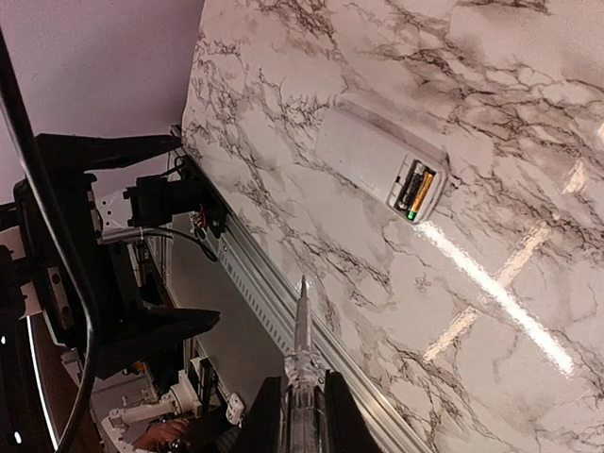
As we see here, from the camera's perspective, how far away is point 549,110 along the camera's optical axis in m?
0.156

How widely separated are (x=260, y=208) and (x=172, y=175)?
347 mm

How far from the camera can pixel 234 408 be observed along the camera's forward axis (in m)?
0.686

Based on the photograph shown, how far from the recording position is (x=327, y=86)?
0.309 m

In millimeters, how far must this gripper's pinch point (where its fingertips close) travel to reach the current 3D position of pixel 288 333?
373

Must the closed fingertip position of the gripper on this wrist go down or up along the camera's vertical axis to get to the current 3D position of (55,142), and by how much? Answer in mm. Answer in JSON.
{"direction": "up", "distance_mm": 92}

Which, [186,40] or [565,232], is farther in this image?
[186,40]

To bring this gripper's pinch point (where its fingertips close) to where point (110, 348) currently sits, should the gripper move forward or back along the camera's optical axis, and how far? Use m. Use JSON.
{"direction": "forward", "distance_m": 0.048}

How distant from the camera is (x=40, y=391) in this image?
2452mm

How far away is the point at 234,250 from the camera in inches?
21.17

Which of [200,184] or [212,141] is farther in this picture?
[200,184]

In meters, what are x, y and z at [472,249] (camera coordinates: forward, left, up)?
(0.223, -0.136, -0.019)

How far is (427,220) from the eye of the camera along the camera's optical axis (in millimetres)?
251

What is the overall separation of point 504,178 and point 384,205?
10.2 centimetres

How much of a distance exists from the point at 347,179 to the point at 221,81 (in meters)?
0.300

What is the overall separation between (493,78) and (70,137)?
0.262 metres

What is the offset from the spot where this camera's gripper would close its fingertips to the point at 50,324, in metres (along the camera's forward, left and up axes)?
(0.049, 0.141, -0.006)

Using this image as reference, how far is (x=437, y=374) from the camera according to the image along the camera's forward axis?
0.863ft

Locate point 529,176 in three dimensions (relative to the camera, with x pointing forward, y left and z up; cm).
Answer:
(17.8, -15.8, 3.2)

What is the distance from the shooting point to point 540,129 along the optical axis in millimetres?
165

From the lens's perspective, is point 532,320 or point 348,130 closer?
point 532,320

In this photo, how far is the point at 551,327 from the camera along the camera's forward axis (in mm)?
175

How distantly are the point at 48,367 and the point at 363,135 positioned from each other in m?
4.183

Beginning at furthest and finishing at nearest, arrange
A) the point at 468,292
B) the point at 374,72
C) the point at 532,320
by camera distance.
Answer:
1. the point at 374,72
2. the point at 468,292
3. the point at 532,320

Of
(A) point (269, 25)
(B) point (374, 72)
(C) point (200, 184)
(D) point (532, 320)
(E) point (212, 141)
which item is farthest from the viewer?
(C) point (200, 184)

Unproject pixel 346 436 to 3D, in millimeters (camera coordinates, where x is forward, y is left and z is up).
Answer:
(62, -12, -47)

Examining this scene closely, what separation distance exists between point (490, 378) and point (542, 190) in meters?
0.160
